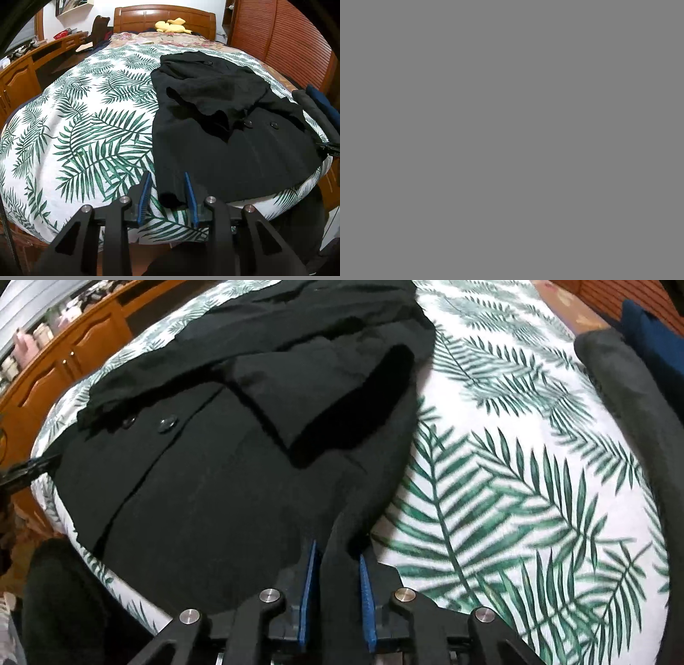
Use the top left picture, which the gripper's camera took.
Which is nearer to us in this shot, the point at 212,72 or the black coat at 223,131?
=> the black coat at 223,131
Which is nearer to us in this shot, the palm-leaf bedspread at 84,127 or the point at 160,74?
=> the palm-leaf bedspread at 84,127
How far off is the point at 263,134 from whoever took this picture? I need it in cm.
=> 18.8cm
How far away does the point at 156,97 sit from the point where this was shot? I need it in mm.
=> 261mm
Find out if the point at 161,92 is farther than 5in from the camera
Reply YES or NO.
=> YES
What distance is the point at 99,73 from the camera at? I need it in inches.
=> 14.2in
